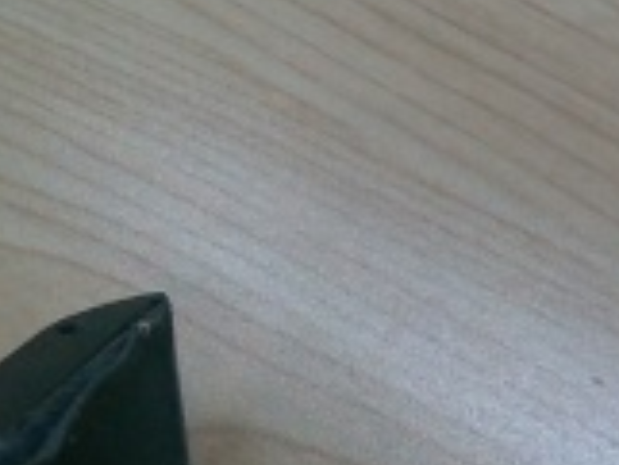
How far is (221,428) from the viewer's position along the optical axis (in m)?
0.105

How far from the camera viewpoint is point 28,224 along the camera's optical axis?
126 millimetres

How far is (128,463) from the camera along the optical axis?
0.258 ft

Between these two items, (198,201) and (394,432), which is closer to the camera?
(394,432)

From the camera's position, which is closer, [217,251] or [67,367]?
[67,367]

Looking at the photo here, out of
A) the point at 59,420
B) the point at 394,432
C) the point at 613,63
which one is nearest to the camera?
the point at 59,420

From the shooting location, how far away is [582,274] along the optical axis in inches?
4.11

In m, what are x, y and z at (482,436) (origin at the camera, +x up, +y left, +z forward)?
(-0.024, -0.021, 0.097)

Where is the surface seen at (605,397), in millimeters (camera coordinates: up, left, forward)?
(-20, -36, 96)

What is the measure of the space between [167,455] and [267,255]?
3.3 centimetres

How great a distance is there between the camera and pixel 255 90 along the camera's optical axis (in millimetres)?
130

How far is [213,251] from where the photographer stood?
11.8 cm

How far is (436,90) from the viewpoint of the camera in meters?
0.124

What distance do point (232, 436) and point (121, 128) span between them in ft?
0.167

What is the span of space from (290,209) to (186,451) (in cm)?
3.5

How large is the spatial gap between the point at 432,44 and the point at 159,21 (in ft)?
0.142

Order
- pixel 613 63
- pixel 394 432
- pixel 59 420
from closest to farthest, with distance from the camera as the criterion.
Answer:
pixel 59 420 < pixel 394 432 < pixel 613 63

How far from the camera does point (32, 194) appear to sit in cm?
12.9

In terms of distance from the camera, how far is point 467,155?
4.61 inches

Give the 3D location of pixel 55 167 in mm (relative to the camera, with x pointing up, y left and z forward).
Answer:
(9, 35, 130)

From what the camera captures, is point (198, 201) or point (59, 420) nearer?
point (59, 420)

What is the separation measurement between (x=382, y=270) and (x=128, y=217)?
37 millimetres
